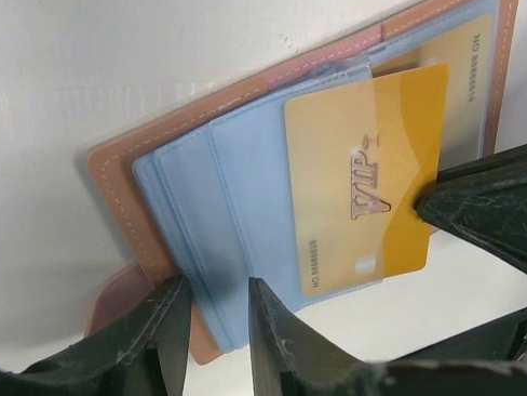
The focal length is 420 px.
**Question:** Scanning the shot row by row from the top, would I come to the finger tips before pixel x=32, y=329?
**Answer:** yes

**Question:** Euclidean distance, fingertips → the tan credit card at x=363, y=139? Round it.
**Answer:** about 7 cm

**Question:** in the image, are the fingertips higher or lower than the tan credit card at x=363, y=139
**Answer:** lower

